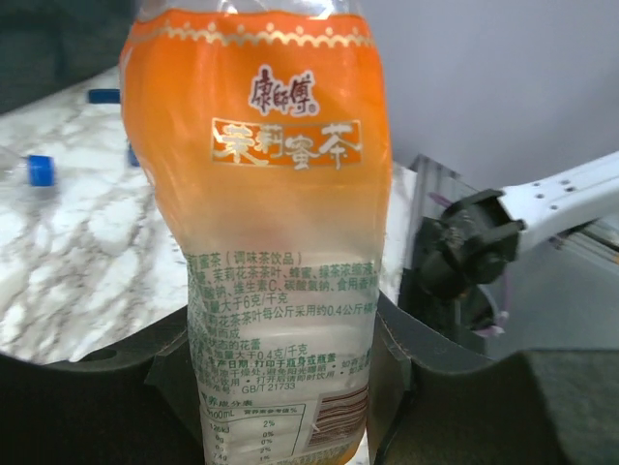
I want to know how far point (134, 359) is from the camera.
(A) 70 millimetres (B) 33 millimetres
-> A
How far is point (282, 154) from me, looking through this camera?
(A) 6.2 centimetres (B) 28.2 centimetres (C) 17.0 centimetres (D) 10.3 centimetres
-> A
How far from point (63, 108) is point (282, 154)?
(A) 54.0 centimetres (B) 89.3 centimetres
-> A
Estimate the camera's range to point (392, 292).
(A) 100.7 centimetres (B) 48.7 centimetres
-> B
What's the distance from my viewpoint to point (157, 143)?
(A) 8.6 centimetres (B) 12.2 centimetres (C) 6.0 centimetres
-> C
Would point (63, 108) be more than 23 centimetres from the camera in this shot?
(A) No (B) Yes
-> B
